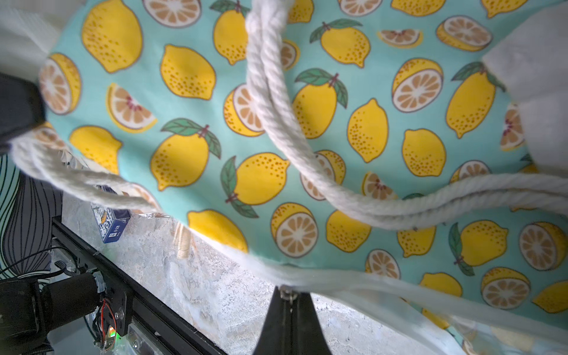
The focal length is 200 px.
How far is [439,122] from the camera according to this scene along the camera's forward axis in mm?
89

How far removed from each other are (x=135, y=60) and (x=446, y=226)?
14.9cm

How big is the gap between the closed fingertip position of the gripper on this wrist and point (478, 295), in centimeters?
8.8

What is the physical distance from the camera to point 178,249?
26.4 centimetres

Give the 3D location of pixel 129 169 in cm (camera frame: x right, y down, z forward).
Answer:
(-5.7, -0.2, 7.3)

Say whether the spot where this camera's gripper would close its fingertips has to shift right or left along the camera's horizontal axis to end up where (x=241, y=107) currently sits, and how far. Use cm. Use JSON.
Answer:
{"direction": "left", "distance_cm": 2.3}

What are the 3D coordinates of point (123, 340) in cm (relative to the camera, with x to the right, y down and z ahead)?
(-26.5, 25.0, 32.5)

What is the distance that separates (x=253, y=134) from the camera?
3.20 inches

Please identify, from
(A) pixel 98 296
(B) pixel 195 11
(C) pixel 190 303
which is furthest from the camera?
(A) pixel 98 296

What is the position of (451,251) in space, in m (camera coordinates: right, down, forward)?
(0.080, 0.033, 0.095)

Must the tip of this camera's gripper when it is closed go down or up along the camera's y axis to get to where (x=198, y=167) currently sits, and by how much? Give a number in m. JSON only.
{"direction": "up", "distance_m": 0.054}

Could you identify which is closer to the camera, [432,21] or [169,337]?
[432,21]

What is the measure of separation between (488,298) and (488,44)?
0.356 feet

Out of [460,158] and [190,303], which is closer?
[460,158]

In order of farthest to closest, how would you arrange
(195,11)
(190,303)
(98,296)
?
(98,296), (190,303), (195,11)

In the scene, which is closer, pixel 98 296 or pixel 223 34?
pixel 223 34

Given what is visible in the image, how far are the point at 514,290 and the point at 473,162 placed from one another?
58mm

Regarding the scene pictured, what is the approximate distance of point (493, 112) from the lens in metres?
0.087

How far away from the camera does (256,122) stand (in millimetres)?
81

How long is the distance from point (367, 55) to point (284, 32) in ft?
0.122

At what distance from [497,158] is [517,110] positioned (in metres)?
0.020

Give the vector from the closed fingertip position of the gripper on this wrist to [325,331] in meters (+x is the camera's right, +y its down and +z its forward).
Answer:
(0.028, 0.067, 0.068)

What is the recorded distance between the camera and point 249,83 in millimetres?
78

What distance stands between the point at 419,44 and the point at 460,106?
0.104ft

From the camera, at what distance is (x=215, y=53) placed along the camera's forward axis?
8.1 cm

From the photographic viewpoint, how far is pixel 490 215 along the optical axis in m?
0.094

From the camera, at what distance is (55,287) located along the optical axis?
0.313 metres
